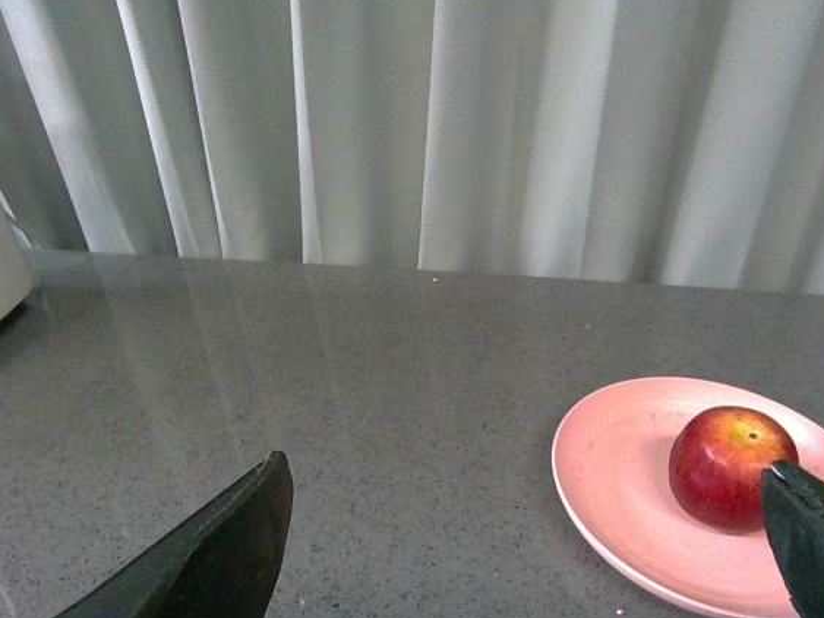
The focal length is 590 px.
Q: If we only count the gripper's forward direction, how far is the apple at (720, 454) from the fingertips?
A: Approx. 20.5 centimeters.
Q: Give the distance from the end effector fingertips to the plate at (612, 441).
A: I estimate 37.5 centimeters.
Q: is the apple at (720, 454) on the gripper's right side
A: Yes.
